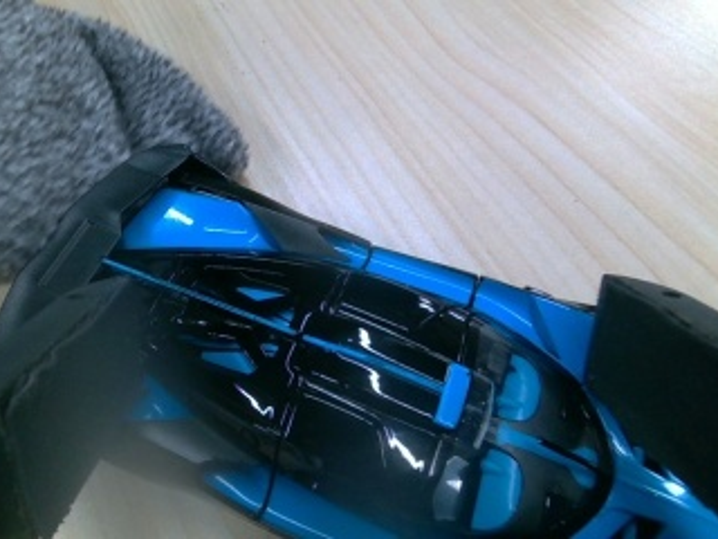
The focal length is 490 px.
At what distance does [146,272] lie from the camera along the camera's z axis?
0.102m

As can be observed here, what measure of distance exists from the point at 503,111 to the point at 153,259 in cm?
12.1

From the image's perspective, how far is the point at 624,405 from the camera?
84mm

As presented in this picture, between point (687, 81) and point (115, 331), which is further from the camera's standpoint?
point (687, 81)

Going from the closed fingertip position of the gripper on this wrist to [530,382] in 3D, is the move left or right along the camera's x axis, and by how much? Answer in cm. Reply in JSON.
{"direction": "right", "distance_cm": 3.4}

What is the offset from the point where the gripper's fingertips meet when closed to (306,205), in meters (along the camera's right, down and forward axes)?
(-0.016, -0.026, 0.033)

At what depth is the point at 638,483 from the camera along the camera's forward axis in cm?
9.0

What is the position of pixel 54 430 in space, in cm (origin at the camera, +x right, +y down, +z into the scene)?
(-3.9, 2.1, 5.9)

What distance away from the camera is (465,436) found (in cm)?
8.6

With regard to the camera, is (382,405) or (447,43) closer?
(382,405)

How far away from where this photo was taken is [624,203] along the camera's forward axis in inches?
5.84

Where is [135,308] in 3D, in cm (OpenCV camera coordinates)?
(-3.7, 0.7, 7.8)

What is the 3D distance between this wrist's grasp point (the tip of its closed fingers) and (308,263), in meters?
0.016

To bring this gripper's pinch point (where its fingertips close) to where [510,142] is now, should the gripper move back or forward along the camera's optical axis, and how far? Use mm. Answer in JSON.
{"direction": "forward", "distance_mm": 46}

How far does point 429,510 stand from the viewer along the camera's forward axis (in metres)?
0.085

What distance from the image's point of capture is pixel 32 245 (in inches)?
4.09

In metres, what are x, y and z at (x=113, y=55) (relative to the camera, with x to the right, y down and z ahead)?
(-0.064, -0.055, 0.121)

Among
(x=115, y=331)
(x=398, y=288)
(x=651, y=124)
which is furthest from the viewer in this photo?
(x=651, y=124)

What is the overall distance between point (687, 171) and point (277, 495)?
5.87 inches

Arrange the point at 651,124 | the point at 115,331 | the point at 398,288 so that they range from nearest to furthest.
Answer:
the point at 115,331 < the point at 398,288 < the point at 651,124

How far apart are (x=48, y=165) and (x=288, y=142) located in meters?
0.073

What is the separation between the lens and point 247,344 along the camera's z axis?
3.64 inches

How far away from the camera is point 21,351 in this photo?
0.059m

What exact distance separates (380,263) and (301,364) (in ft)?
0.105
